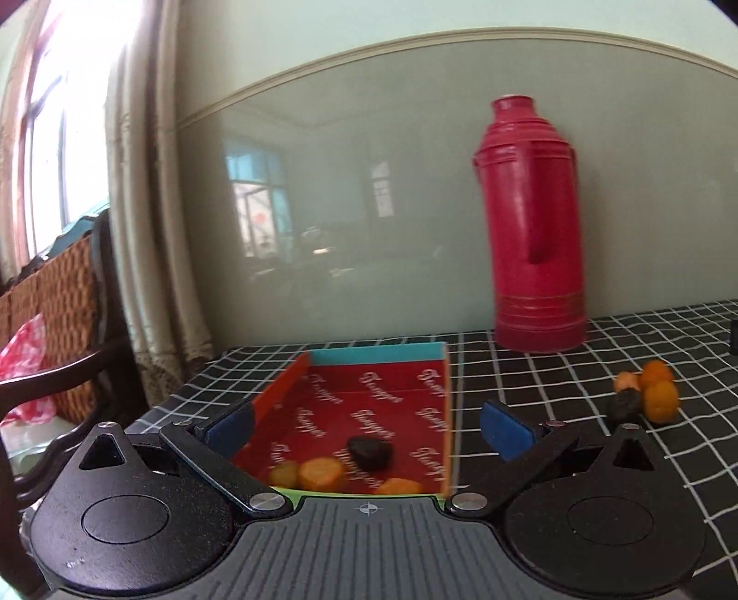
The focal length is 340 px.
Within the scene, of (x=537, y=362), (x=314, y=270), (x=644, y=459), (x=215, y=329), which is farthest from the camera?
(x=215, y=329)

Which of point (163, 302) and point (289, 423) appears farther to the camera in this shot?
point (163, 302)

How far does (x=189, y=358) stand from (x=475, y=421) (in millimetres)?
560

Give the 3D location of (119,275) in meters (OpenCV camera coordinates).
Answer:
(-0.495, -0.087, 0.554)

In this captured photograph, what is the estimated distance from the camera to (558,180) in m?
0.357

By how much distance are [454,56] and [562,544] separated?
662mm

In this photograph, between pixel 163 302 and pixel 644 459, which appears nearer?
pixel 644 459

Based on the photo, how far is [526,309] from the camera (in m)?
0.418

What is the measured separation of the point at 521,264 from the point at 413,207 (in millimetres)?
223

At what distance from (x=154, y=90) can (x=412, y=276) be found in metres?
0.672

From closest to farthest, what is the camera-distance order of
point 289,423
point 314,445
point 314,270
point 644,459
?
point 644,459
point 314,445
point 289,423
point 314,270

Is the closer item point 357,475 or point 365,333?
point 357,475

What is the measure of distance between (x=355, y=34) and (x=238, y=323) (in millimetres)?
637

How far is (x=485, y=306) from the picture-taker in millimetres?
560

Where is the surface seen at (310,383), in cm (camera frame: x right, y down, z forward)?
(-6.8, 7.6, 39.7)

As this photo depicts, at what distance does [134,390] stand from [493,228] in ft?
2.550

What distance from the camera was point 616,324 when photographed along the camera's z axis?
17.63 inches

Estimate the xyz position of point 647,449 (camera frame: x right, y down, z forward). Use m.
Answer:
(0.077, 0.036, 0.066)

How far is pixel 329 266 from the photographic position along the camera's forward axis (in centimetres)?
61.3

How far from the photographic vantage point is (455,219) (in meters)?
0.540

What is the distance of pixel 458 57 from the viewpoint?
460 millimetres

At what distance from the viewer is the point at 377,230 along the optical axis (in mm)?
577

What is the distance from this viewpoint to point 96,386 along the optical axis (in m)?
0.593
